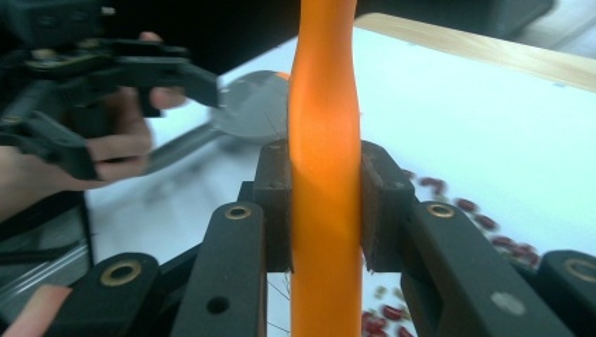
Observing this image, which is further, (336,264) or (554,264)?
(336,264)

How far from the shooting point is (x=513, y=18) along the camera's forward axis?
142.6 cm

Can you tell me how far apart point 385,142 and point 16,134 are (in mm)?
294

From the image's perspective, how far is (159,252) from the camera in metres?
0.291

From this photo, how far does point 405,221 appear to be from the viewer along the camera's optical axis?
7.8 cm

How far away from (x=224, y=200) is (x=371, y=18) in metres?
0.476

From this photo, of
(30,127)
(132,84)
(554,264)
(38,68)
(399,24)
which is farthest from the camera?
(399,24)

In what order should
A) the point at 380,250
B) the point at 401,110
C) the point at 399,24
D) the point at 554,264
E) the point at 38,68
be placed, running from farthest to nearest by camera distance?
the point at 399,24
the point at 401,110
the point at 38,68
the point at 380,250
the point at 554,264

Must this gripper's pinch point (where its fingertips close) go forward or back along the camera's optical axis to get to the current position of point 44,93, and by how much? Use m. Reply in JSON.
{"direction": "forward", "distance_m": 0.065}

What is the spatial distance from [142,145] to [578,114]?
0.406 m

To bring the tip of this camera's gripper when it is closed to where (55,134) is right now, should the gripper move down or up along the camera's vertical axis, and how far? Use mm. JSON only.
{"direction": "up", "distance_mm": 24}

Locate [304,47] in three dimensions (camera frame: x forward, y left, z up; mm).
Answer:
(81, -2, 32)

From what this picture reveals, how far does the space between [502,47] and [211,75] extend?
419 millimetres

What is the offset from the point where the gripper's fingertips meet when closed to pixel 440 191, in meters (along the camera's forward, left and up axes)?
(0.155, -0.117, -0.014)

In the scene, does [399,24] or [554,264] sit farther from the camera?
[399,24]

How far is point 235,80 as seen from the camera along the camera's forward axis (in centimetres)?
44.5

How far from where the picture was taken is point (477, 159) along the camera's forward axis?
0.285 m

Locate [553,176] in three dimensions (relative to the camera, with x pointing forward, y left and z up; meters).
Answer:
(0.254, -0.215, -0.007)

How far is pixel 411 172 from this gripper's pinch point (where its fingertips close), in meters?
0.204

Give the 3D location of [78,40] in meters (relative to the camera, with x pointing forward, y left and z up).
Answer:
(0.212, 0.153, 0.090)

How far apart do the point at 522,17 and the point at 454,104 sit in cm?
158.3

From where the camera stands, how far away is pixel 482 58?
1.367 feet

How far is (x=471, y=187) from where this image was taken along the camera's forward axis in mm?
264

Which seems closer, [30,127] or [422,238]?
[422,238]

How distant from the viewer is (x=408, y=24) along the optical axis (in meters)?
0.540

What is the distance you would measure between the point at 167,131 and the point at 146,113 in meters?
0.197

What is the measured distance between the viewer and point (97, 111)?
23.3 centimetres
